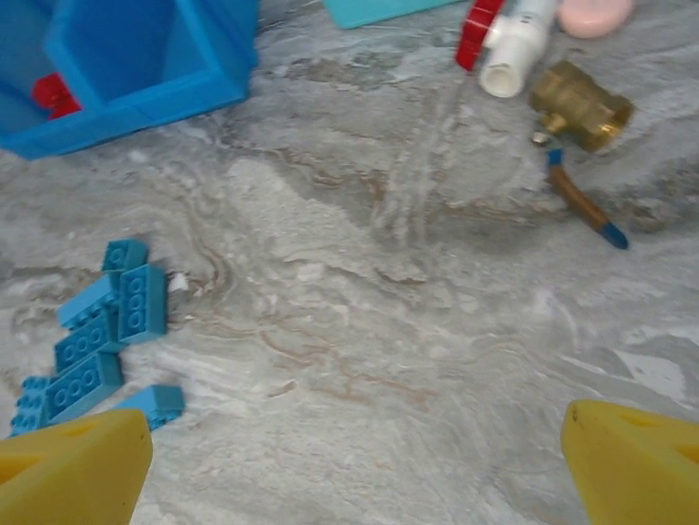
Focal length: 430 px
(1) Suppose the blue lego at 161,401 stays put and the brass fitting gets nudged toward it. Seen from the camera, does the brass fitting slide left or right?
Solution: left
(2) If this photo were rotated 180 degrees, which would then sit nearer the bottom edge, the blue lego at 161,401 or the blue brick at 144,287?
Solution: the blue brick
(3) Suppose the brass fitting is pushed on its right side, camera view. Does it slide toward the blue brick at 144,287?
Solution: yes
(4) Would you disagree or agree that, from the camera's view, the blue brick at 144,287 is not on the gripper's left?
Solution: disagree
